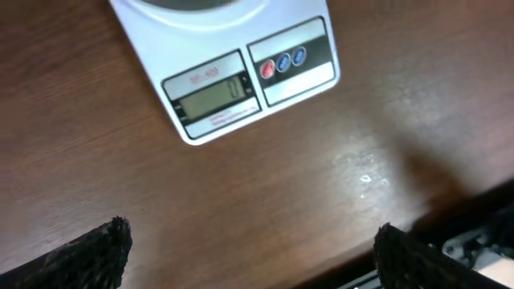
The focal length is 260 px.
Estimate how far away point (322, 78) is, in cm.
23.2
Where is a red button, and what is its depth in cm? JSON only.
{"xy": [268, 65], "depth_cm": 21.6}
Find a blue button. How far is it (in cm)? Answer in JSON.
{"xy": [300, 51], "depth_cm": 21.8}
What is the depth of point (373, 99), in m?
0.266
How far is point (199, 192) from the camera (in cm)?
25.7
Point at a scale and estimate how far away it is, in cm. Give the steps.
Pixel: (238, 56)
Endpoints: (146, 72), (340, 72)
Span in the image = 340 - 146 = 194 px
Real span ≈ 16.2 cm
Distance from the camera = focal length * real span / span in the image = 260 * 16.2 / 194 = 21.7 cm
